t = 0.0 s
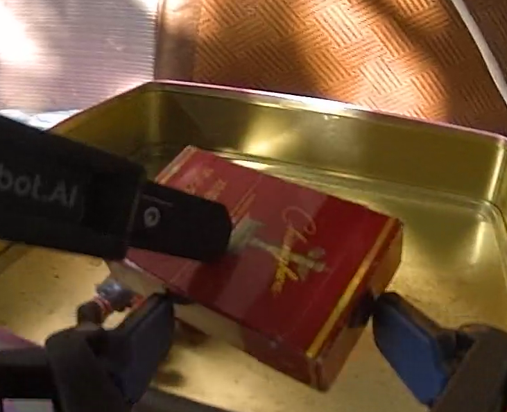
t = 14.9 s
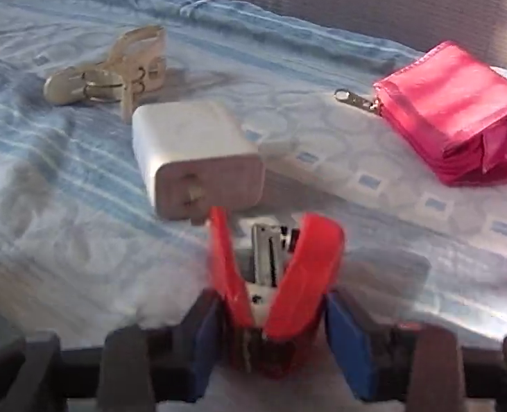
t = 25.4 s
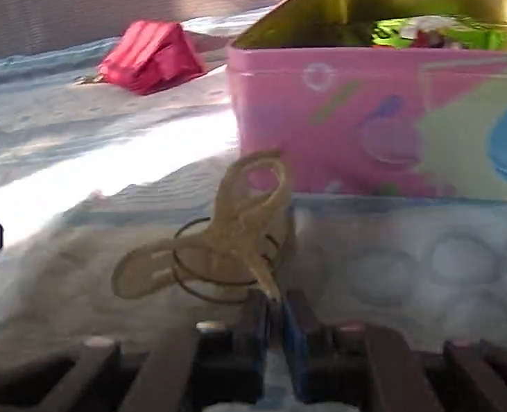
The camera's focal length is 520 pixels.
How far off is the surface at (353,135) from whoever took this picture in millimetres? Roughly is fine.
222

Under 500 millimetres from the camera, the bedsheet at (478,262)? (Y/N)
Y

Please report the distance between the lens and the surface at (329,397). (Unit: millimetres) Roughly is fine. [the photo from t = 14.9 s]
141

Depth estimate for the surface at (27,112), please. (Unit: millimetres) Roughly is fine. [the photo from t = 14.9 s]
270

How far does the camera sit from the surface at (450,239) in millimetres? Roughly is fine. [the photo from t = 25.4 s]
197

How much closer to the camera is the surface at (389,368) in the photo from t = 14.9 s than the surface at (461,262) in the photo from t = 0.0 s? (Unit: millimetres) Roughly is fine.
228

